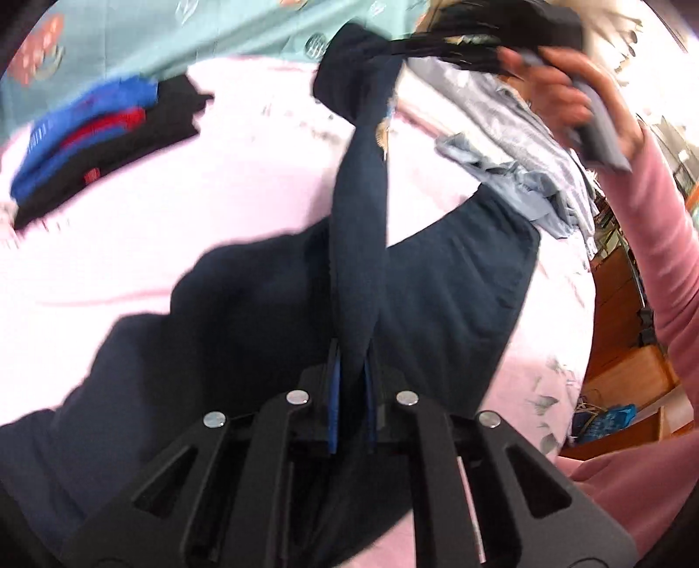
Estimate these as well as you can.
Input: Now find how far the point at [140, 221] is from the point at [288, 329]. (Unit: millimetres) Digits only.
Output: 181
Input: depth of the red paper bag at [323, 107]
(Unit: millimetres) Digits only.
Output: Not visible.
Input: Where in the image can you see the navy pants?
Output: [437, 306]
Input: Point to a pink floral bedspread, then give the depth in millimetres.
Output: [245, 175], 257 millimetres
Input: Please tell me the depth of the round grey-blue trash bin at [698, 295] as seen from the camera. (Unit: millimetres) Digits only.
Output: No round grey-blue trash bin visible.
